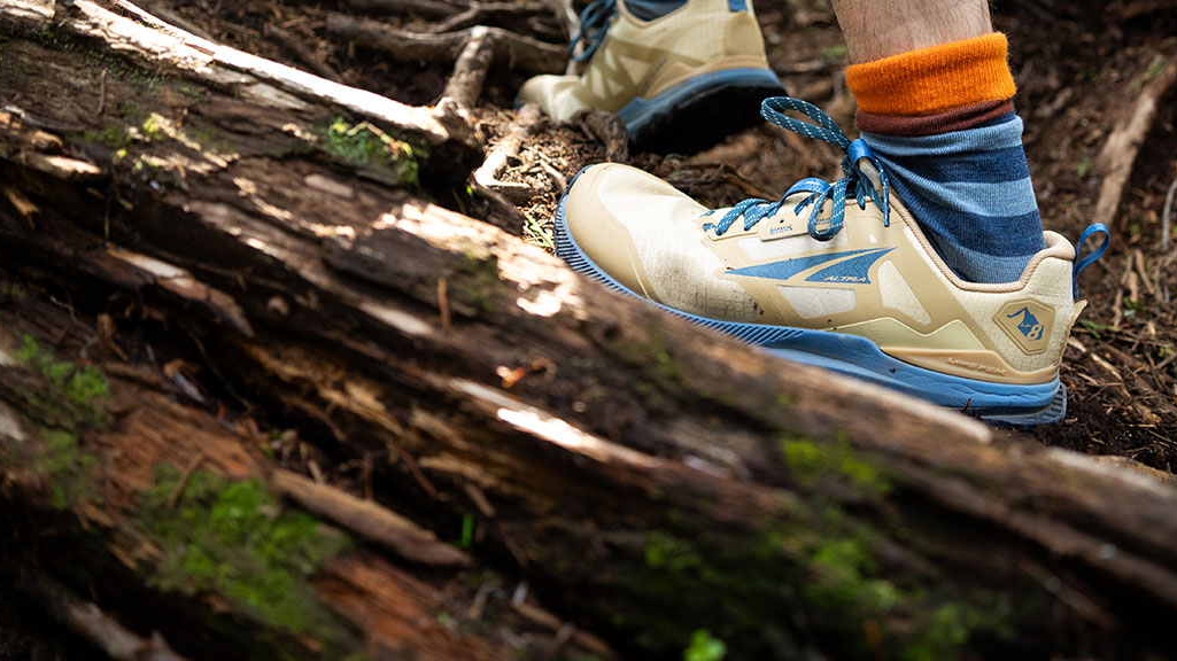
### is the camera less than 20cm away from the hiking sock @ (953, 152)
No.

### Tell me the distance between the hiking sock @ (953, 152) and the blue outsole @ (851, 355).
~12cm

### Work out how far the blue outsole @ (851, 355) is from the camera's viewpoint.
The depth is 52cm.

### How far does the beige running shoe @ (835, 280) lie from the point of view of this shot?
Looks like 51cm.

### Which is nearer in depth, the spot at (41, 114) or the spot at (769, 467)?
The spot at (769, 467) is closer to the camera.

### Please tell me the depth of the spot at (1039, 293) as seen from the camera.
49cm.

